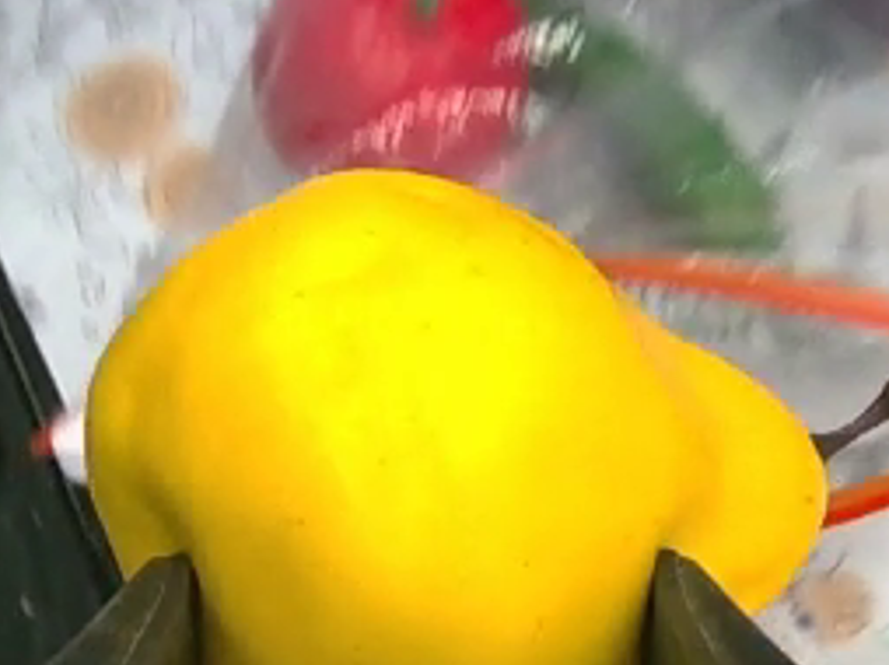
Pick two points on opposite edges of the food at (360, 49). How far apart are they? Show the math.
True size ~ 6.9 cm
Endpoints: (253, 49), (512, 49)
Apparent size = 512 - 253 = 259 px
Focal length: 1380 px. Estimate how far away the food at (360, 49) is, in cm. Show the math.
Depth = focal length * true size / apparent size = 1380 * 6.9 / 259 = 36.8 cm
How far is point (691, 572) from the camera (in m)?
0.14
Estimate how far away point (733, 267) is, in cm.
37.0
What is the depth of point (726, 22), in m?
0.42
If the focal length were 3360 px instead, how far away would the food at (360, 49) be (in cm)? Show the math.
Depth = focal length * true size / apparent size = 3360 * 6.9 / 259 = 89.5 cm
